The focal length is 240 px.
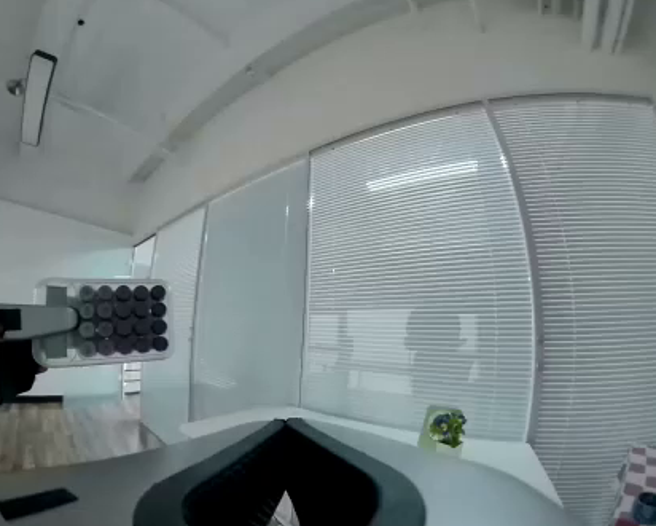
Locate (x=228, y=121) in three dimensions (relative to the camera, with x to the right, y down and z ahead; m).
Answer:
(-0.925, -1.404, 2.094)

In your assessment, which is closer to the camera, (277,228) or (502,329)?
(502,329)

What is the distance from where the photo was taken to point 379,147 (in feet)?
4.232

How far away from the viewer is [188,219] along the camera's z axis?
201.2 cm

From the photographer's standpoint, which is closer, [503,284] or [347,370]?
[503,284]

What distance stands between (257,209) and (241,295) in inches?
23.55

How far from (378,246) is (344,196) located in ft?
1.157

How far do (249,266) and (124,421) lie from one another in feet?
7.659

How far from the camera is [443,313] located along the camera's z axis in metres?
0.950

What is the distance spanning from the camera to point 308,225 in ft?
4.515

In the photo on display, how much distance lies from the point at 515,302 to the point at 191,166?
2.787 meters

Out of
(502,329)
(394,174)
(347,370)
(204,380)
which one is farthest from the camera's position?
(204,380)

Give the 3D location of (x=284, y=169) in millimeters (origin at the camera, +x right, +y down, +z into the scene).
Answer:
(-285, -636, 1582)

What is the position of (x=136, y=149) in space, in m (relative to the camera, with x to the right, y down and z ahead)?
(-2.256, -1.471, 2.291)

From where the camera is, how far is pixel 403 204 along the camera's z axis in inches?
45.30

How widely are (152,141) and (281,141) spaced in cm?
181.6

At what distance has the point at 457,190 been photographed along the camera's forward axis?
3.431 ft

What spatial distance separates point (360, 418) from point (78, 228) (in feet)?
11.548

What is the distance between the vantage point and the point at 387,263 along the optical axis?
43.95 inches

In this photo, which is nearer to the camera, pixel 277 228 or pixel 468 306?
pixel 468 306

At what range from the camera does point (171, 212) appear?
2188 millimetres

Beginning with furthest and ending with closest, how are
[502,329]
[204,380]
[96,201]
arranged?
[96,201]
[204,380]
[502,329]

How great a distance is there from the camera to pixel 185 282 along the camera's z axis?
1795mm
